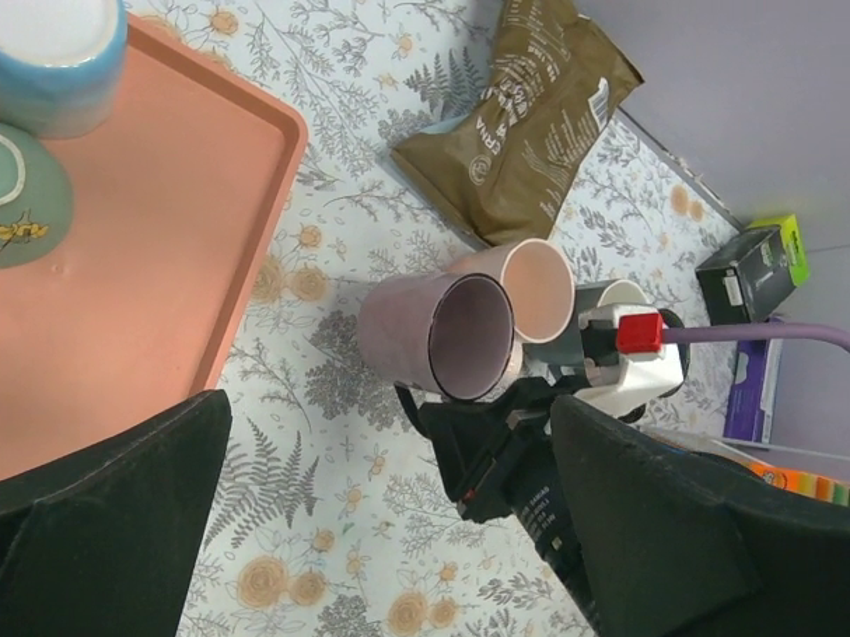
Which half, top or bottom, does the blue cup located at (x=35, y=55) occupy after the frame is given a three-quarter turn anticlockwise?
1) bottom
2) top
2) top
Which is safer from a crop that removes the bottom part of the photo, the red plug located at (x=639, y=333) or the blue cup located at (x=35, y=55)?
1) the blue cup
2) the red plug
1) the blue cup
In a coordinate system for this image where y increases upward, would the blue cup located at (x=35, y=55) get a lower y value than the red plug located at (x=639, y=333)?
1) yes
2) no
2) no
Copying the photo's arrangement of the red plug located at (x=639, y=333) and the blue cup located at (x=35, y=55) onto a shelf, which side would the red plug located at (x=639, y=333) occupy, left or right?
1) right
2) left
1) right
